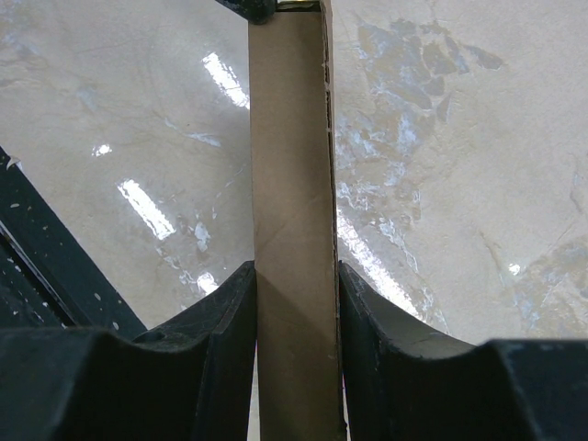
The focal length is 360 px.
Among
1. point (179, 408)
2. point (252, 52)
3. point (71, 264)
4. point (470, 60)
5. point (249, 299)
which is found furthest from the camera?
point (470, 60)

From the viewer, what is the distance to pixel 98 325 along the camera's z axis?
0.844 ft

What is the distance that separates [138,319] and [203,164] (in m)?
0.12

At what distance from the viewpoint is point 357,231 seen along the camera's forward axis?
0.881 feet

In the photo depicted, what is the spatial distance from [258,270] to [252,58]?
7.9 centimetres

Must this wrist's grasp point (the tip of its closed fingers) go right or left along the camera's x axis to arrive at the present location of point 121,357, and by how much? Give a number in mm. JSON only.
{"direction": "left", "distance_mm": 19}

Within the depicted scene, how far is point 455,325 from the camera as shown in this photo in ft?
0.88

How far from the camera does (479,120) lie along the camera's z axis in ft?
0.91

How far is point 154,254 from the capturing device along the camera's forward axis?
0.26m

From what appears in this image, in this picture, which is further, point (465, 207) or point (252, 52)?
point (465, 207)

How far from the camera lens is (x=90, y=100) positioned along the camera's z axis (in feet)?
0.86

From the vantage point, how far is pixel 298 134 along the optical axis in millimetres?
133

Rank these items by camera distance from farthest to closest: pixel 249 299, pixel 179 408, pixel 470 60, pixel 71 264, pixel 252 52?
1. pixel 470 60
2. pixel 71 264
3. pixel 252 52
4. pixel 249 299
5. pixel 179 408

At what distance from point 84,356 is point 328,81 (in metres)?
0.12

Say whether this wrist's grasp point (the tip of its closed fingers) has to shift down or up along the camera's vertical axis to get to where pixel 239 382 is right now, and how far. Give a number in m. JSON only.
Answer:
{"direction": "down", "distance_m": 0.024}

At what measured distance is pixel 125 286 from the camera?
258mm

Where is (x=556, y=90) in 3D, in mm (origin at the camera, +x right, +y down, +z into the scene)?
(201, -107, 282)

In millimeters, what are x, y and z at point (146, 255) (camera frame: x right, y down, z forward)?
(-112, 22, 260)

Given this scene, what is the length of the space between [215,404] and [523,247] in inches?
10.91

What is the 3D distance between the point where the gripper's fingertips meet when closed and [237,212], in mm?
127

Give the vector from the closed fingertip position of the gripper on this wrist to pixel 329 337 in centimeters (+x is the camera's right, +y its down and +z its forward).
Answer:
(1.1, 2.2, -2.0)

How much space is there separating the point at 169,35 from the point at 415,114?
0.20 meters

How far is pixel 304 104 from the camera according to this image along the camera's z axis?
133 millimetres

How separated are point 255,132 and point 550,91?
26.9 cm

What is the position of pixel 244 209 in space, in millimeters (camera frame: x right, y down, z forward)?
(-41, -12, 265)

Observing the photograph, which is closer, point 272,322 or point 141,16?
point 272,322
